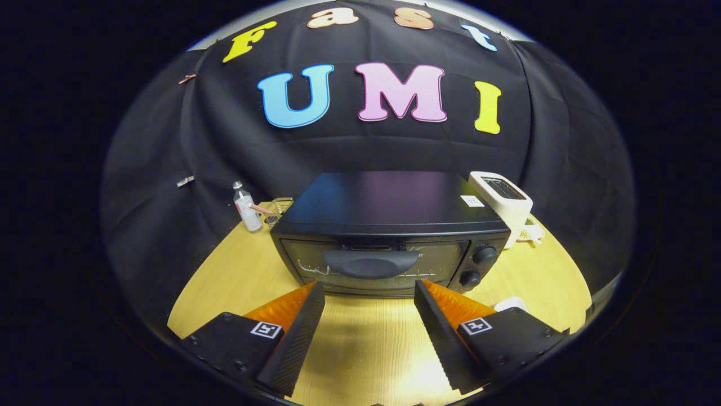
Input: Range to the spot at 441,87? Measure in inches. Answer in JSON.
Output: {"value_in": 22.4}
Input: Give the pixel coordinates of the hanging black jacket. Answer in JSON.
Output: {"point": null}
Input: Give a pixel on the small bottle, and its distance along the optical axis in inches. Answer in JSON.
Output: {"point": [245, 208], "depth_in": 18.9}
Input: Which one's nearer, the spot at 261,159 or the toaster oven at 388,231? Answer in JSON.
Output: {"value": "toaster oven at 388,231"}
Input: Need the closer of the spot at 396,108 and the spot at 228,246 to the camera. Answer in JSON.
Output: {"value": "spot at 228,246"}
